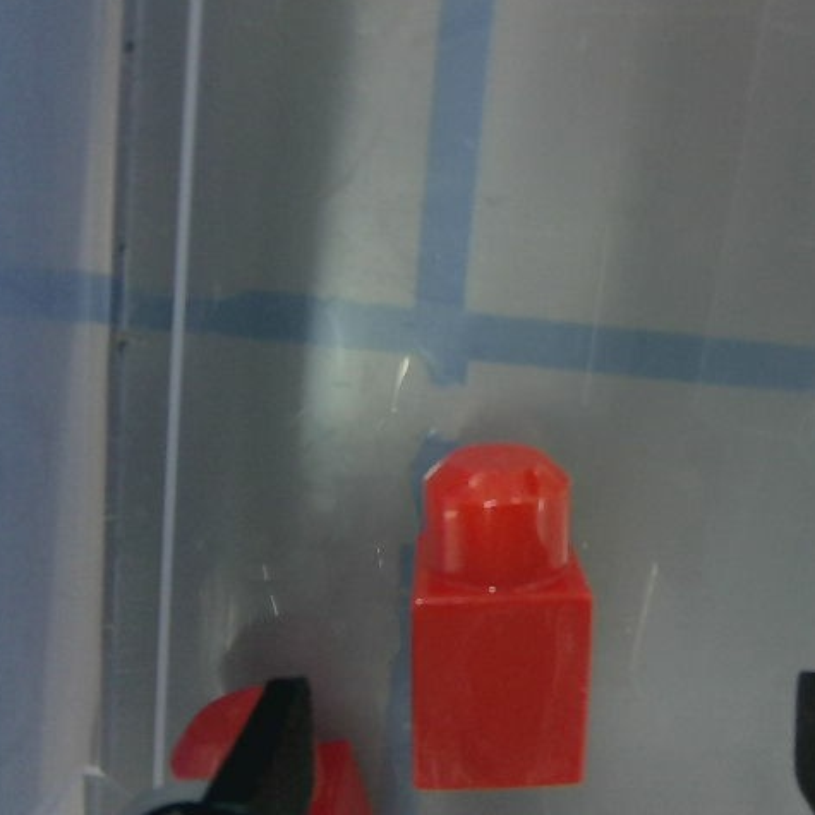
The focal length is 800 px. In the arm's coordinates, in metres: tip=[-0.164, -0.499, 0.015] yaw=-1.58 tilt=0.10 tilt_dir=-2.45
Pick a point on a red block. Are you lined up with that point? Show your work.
Red block: at (500, 680)
Going straight down, the gripper lands at: (548, 691)
Error right in the picture ≈ -0.011 m
Error up in the picture ≈ 0.017 m
Picture right, in the arm's axes = (cos(yaw), sin(yaw)) = (cos(-1.58), sin(-1.58)) = (-0.009, -1.000)
Picture up, in the arm's axes = (-sin(yaw), cos(yaw)) = (1.000, -0.009)
Move = error right × picture right + error up × picture up = -0.011 × (-0.009, -1.000) + 0.017 × (1.000, -0.009) = (0.017, 0.011) m
New position = tip + move = (-0.164, -0.499) + (0.017, 0.011) = (-0.147, -0.488) m
Length of the move = √(0.017² + 0.011²) = 0.02025 m
Lined up (within 0.02 m)? 0.02025 ≥ 0.02, so no
